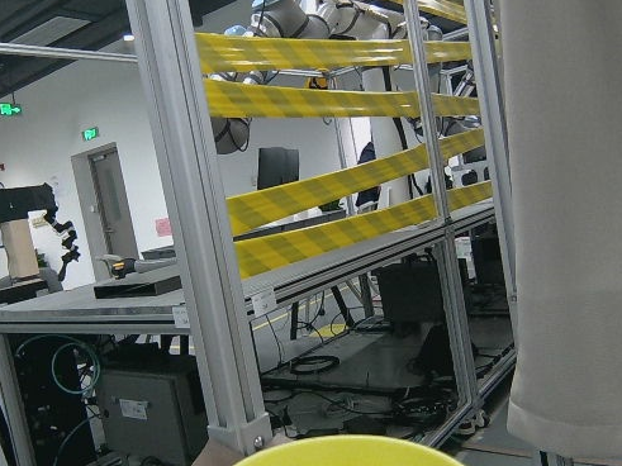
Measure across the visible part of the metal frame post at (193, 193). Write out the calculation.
Real size ≈ 3.9 cm
Edges: (166, 199), (222, 188)
Size in the image = √((222 - 166)² + (199 - 188)²) = 57 px
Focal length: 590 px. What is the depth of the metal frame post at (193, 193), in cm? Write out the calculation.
Depth = focal length · real size / size in the image = 590 · 3.9 / 57 = 40.4 cm
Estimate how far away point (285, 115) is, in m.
1.532
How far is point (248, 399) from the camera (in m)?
0.417
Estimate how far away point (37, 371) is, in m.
2.102
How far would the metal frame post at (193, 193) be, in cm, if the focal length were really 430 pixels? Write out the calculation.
Depth = focal length · real size / size in the image = 430 · 3.9 / 57 = 29.4 cm
